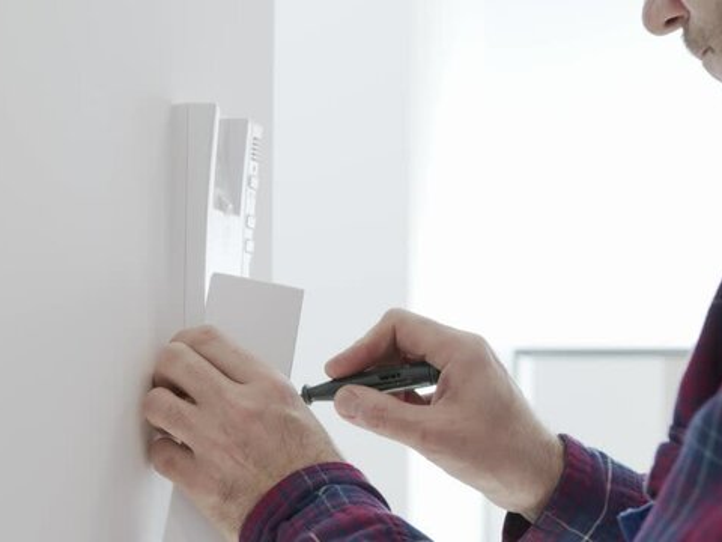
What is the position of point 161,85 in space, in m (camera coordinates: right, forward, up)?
(-0.12, 0.77, 0.11)

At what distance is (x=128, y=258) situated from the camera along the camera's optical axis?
2.37 ft

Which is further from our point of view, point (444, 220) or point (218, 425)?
point (444, 220)

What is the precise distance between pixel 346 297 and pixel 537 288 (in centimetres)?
133

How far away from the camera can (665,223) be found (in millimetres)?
3185

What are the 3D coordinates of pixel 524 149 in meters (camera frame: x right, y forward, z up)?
(0.41, 3.22, 0.30)

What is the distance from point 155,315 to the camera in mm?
773

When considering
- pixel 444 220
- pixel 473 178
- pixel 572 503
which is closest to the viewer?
pixel 572 503

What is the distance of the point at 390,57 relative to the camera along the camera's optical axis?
197 cm

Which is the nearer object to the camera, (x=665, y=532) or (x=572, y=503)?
(x=665, y=532)

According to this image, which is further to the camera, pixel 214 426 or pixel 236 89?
pixel 236 89

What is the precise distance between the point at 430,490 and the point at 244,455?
1635 millimetres

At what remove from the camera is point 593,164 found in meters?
3.19

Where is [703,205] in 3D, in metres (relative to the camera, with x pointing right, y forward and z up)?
(0.84, 3.18, 0.16)

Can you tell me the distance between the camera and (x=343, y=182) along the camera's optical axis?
1978mm

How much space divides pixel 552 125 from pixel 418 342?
2432mm

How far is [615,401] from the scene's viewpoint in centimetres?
314

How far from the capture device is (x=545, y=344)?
3222 mm

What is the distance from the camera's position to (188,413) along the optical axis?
750 mm

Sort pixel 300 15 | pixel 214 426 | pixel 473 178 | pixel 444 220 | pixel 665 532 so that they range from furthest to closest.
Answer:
pixel 473 178 > pixel 444 220 > pixel 300 15 > pixel 214 426 > pixel 665 532

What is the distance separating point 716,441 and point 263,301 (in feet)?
1.22

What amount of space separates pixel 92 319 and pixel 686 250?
2.68 m

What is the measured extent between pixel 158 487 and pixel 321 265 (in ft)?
3.91
